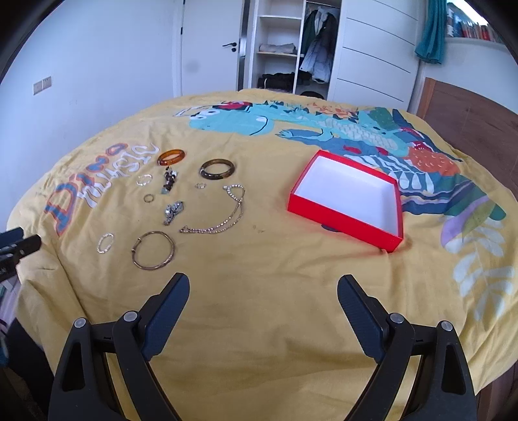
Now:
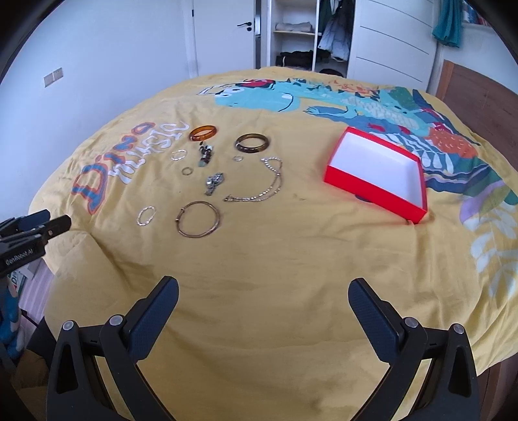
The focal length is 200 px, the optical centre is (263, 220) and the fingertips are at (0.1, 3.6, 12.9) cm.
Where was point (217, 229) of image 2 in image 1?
[170, 262]
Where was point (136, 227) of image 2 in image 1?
[95, 255]
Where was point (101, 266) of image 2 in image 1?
[62, 293]
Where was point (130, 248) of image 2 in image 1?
[89, 278]
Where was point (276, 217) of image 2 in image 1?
[232, 251]
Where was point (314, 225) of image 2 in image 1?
[273, 260]
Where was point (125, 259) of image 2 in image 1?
[84, 289]
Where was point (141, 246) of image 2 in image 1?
[98, 276]
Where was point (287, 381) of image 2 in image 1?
out of view
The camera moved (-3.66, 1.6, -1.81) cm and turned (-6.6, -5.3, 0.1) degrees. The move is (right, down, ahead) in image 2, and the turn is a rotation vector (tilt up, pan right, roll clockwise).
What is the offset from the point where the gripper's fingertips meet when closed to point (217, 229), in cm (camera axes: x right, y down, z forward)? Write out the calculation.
In image 1: (170, 262)
Lens distortion: too large to triangulate
Depth: about 28.3 cm
Right of the camera = (x - centre x) * depth / focal length = (217 - 263) * 28.3 / 200 = -6.5 cm
Down from the camera = (y - centre y) * depth / focal length = (229 - 220) * 28.3 / 200 = 1.3 cm
From the fingertips = (right, down, depth) - fingertips = (-6.5, 1.3, 28.3) - (0.1, 3.6, 12.9) = (-6.6, -2.3, 15.4) cm
Between the fingers? no
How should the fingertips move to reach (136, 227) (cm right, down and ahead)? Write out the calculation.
In image 1: (95, 255)
Lens distortion: too large to triangulate
Depth: about 27.4 cm
Right of the camera: about -20.5 cm
Down from the camera: about 1.0 cm
From the fingertips = (right, down, depth) - fingertips = (-20.5, 1.0, 27.4) - (0.1, 3.6, 12.9) = (-20.6, -2.6, 14.5) cm
Between the fingers? no
